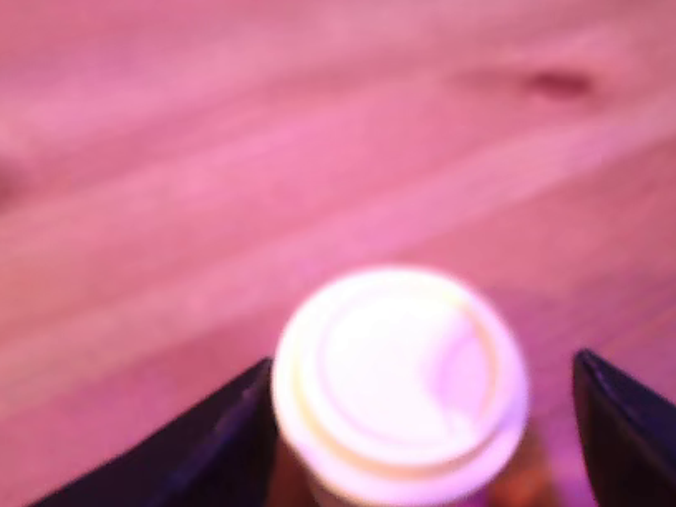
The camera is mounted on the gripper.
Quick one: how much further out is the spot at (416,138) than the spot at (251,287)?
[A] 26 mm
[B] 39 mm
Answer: [A]
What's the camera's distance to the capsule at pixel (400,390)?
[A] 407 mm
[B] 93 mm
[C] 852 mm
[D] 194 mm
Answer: [B]
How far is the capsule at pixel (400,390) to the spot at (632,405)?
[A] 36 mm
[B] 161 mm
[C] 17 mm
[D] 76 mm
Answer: [A]
